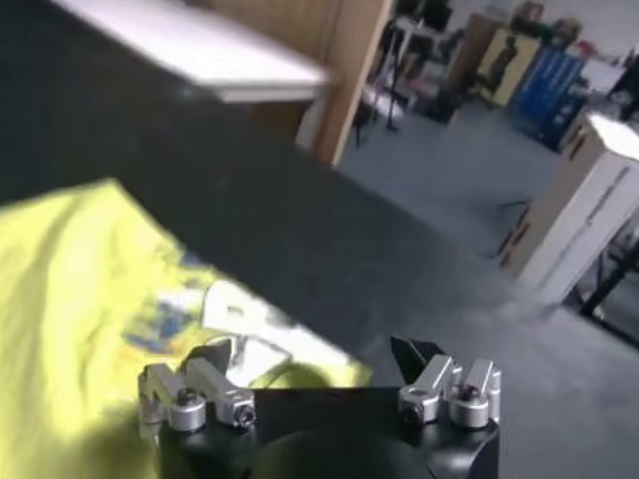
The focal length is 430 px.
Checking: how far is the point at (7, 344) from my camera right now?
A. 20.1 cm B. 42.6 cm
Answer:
A. 20.1 cm
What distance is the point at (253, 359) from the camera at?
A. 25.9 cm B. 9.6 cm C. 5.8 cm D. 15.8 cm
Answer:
A. 25.9 cm
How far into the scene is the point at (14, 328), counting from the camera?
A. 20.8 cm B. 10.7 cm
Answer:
A. 20.8 cm
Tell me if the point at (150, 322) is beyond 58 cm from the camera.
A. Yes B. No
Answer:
B. No
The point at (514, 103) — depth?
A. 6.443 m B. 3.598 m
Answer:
A. 6.443 m
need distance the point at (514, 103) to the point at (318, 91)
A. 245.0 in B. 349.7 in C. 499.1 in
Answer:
A. 245.0 in
